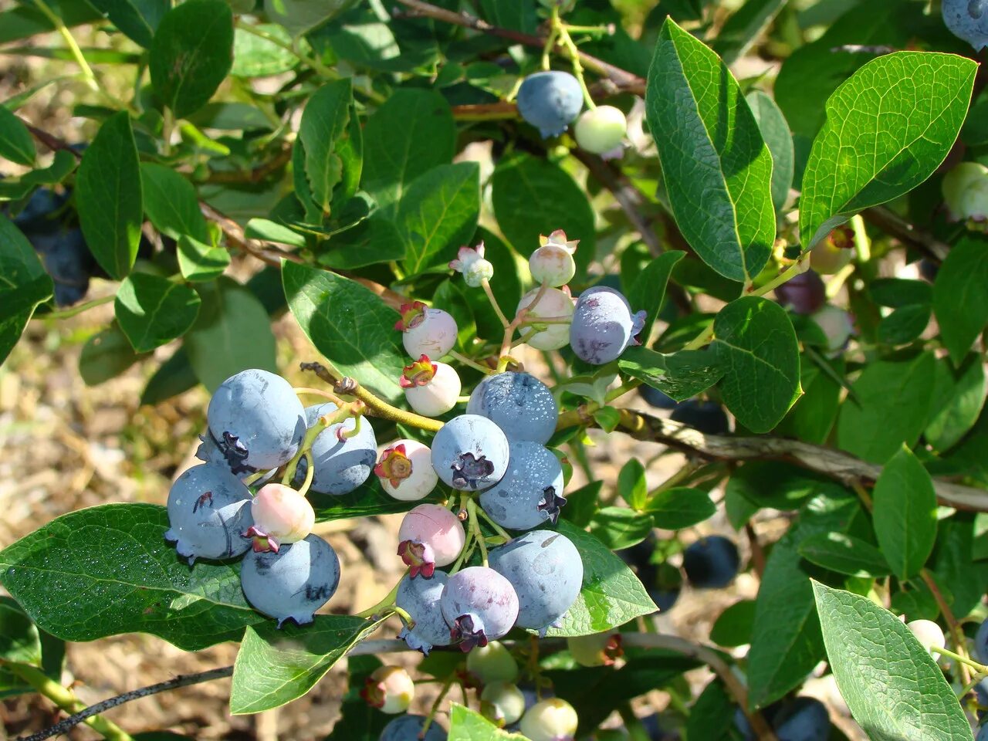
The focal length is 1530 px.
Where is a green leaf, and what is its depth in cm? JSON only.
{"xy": [710, 155], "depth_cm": 26.0}
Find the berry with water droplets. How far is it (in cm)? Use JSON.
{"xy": [290, 579], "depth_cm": 23.6}
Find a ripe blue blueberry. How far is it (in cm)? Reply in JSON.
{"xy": [540, 576], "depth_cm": 23.1}
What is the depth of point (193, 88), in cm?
32.2
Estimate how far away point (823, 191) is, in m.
0.257
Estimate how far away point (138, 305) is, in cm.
30.1
